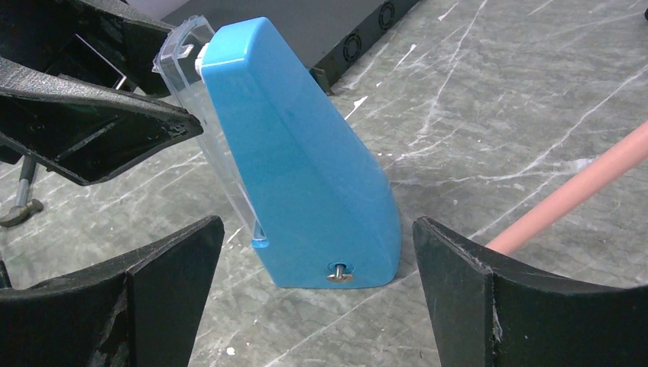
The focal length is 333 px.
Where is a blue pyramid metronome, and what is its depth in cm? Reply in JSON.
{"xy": [305, 175], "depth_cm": 18.2}
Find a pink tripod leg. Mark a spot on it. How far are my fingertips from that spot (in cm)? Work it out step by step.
Where the fingertips would meet: pixel (316, 223), depth ~ 14.9 cm
Pink tripod leg: pixel (581, 183), depth ~ 17.8 cm
Forward = object depth - fingertip depth = 17.8 - 14.9 = 2.9 cm
Right of the fingertips ~ 14.2 cm
Down from the fingertips ~ -1.8 cm
Total distance = sqrt(forward**2 + right**2 + down**2) = sqrt(2.9**2 + 14.2**2 + (-1.8)**2) = 14.6 cm
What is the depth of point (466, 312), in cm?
9.3
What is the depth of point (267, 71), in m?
0.148
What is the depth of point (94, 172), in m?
0.182
